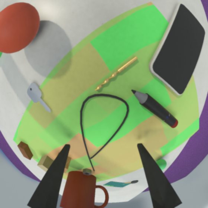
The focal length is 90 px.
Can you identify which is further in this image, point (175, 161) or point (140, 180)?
point (175, 161)

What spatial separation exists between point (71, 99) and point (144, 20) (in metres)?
0.138

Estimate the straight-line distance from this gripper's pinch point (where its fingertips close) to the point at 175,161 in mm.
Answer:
2617

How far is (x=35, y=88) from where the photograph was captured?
0.351ft

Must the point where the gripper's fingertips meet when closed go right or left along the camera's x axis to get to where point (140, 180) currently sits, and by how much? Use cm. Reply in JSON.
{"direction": "right", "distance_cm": 12.5}

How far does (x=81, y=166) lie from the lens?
0.592 ft

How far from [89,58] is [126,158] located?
0.184m

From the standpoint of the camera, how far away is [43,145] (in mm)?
159

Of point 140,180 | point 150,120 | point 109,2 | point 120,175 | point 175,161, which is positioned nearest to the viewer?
point 109,2

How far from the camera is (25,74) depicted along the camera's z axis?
102 millimetres

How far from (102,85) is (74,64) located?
0.042 metres

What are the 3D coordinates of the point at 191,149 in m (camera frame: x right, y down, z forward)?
(2.106, 1.087, 1.353)

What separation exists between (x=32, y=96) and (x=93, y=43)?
0.112 m

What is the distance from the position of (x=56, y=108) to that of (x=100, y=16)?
0.134 m

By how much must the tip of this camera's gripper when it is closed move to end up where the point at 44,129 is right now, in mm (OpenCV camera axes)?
(-107, -20, 5)

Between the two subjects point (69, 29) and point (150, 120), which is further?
point (150, 120)

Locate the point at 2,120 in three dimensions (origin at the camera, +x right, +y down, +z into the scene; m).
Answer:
(-0.277, 0.045, 0.144)

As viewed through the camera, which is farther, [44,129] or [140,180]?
[140,180]

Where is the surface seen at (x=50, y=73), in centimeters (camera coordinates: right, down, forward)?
(-6.9, -3.9, 10.2)

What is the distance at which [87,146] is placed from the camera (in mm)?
150

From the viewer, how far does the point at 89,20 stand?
0.077 m

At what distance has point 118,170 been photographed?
7.36 inches

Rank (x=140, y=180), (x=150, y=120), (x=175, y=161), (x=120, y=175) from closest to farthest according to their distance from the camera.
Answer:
1. (x=150, y=120)
2. (x=120, y=175)
3. (x=140, y=180)
4. (x=175, y=161)

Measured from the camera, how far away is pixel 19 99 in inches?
4.67

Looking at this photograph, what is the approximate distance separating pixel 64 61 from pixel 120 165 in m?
0.221

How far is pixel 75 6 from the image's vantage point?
6.7cm

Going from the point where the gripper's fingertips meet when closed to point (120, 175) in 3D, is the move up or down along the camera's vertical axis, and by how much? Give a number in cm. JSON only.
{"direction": "down", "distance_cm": 12.8}
